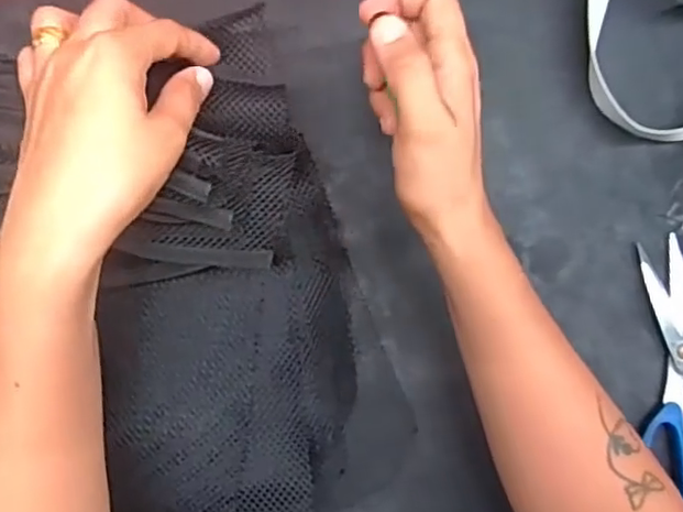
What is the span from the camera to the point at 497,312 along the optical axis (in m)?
0.325

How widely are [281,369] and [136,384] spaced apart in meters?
0.078

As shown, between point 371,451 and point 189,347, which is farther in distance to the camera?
point 371,451

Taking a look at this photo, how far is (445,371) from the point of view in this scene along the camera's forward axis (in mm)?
402

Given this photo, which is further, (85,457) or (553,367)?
(553,367)

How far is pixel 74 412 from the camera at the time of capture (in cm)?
27.9

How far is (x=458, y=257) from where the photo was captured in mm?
318

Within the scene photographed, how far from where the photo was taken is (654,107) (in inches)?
16.45

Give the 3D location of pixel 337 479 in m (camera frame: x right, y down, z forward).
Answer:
(-0.003, 0.136, 0.398)

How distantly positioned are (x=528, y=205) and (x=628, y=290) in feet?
0.269

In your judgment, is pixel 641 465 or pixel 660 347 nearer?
pixel 641 465

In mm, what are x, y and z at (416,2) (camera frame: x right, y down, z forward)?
(36, -122, 315)

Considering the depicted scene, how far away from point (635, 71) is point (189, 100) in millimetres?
290

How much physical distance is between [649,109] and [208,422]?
332 millimetres

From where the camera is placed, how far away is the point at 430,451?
400 millimetres

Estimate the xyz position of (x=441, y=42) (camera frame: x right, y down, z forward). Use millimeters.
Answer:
(47, -100, 305)

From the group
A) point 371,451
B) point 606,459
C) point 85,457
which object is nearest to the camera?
point 85,457

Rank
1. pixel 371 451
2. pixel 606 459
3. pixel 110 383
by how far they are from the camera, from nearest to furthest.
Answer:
pixel 606 459, pixel 110 383, pixel 371 451

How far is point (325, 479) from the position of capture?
39.8 cm

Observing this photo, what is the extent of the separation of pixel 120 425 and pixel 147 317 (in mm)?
60

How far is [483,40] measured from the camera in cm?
41.8

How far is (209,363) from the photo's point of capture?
1.185 ft

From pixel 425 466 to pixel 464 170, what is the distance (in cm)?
19.3
